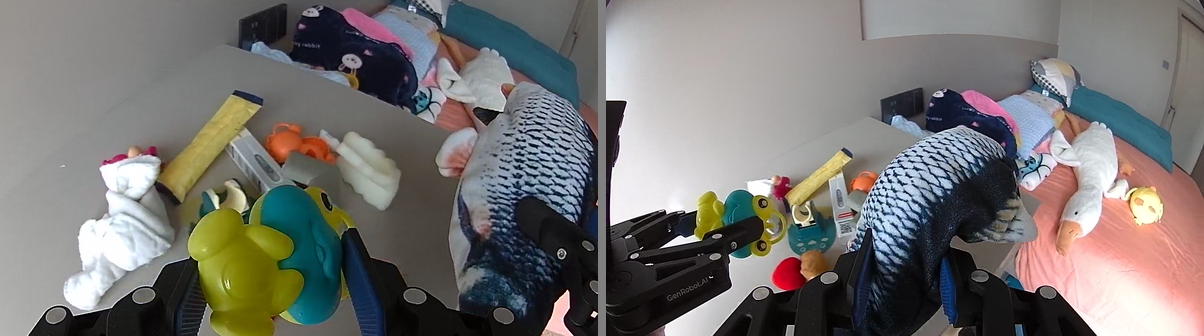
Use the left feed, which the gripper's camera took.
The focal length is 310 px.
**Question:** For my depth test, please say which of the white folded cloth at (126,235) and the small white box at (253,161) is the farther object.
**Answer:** small white box

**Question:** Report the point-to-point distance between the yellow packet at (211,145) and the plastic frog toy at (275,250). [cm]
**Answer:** 23.8

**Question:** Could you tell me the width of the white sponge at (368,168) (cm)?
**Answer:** 4.9

